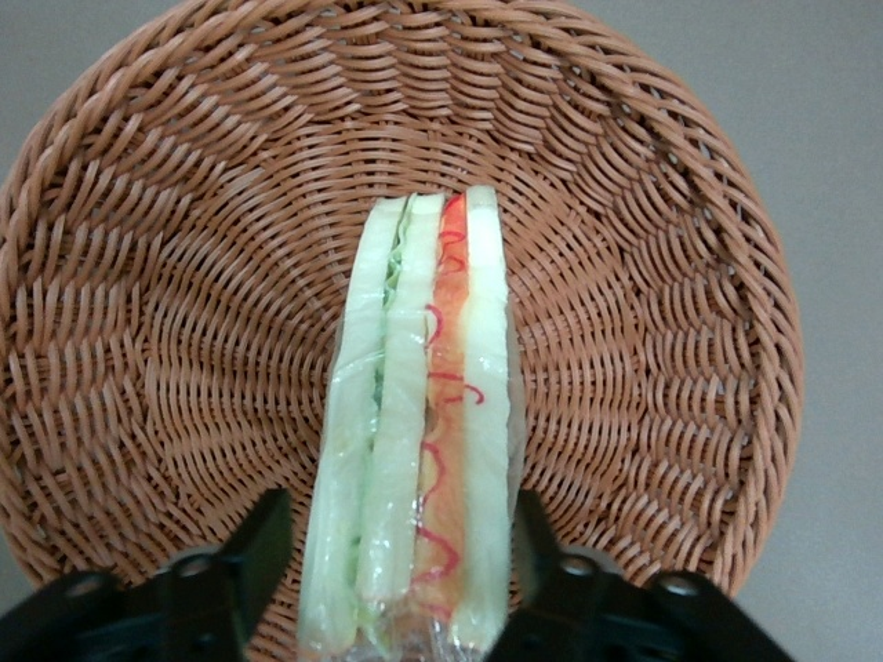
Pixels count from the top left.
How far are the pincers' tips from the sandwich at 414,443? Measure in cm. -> 3.8 cm
